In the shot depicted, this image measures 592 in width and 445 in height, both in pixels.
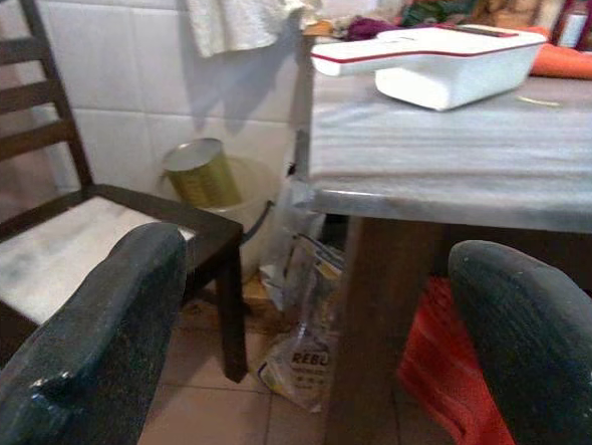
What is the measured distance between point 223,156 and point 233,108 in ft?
0.396

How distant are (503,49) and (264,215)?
58.7cm

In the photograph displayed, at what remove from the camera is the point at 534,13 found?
0.714 metres

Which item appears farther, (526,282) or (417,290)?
(417,290)

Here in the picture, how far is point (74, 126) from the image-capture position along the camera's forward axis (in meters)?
0.811

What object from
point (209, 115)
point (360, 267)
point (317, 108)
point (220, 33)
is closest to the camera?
point (360, 267)

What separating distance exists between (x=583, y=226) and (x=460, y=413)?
31.1 centimetres

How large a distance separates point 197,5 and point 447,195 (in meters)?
0.699

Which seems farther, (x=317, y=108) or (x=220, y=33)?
(x=220, y=33)

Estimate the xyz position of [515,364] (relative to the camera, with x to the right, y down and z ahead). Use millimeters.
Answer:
(40, 26, 74)

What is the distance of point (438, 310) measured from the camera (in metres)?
0.522

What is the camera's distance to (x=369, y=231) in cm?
30.1

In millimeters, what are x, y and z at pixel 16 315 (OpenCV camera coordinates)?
(-373, 125, 540)

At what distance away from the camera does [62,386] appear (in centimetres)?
5.4

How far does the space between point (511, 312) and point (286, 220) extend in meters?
0.786

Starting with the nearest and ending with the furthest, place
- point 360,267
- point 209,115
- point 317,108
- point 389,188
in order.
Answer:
point 389,188 → point 360,267 → point 317,108 → point 209,115

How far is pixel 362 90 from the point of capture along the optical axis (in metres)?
0.424

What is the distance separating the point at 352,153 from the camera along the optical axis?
286 mm

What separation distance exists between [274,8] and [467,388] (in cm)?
71.2

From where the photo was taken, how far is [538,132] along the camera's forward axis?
345mm

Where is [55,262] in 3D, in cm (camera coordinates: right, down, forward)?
(-37.8, 6.3, 63.7)

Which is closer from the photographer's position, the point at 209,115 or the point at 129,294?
the point at 129,294

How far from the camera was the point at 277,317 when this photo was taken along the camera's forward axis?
99.6cm
